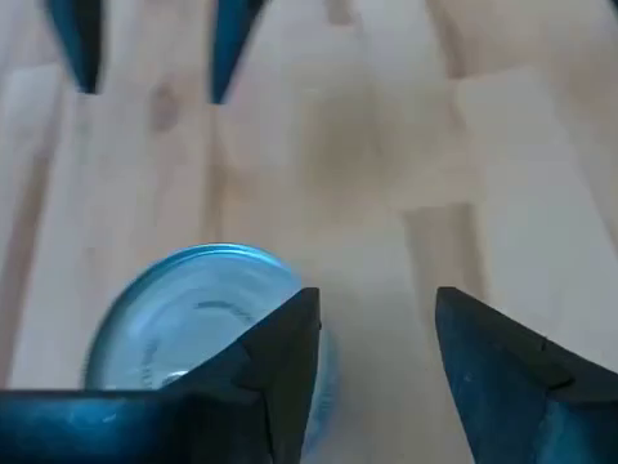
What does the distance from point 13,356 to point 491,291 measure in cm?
21.0

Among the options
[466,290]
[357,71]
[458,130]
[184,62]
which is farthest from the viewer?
[184,62]

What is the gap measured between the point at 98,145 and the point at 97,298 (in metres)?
0.09

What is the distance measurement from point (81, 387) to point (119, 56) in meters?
0.19

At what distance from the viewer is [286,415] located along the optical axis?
0.07 metres

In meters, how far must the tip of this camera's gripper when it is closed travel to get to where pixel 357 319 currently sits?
0.06

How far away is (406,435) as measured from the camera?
14.9 cm

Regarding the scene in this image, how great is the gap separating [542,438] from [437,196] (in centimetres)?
13.7

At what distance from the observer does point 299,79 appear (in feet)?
0.75

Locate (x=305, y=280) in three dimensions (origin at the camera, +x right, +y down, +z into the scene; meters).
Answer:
(-0.001, 0.021, 0.181)

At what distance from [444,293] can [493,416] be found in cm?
3.3

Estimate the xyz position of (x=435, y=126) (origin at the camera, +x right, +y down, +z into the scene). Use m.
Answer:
(0.062, -0.051, 0.199)

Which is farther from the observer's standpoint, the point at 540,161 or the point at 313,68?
the point at 313,68

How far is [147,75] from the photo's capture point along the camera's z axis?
25.3 cm

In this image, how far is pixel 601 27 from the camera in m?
0.20

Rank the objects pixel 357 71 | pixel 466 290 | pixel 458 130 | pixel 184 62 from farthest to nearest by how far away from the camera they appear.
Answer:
pixel 184 62 > pixel 357 71 > pixel 458 130 > pixel 466 290

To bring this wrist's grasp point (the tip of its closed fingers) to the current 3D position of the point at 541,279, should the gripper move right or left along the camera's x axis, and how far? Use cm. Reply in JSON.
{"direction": "right", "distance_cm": 7.4}

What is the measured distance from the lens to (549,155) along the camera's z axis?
180 millimetres

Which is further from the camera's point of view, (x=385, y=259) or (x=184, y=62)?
(x=184, y=62)

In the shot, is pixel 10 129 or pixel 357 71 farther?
pixel 10 129

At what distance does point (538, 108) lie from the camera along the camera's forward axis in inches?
7.52

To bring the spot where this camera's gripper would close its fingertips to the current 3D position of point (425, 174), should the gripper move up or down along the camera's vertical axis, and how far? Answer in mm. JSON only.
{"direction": "up", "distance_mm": 47}

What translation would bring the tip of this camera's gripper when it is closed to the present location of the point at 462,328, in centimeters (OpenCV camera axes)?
(1.3, 0.0, -2.3)

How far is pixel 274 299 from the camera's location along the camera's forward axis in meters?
0.17

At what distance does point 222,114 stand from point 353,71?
0.244 ft

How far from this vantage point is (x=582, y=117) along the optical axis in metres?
0.18

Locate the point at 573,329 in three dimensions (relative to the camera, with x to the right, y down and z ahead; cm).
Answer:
(10.1, 3.7, 15.0)
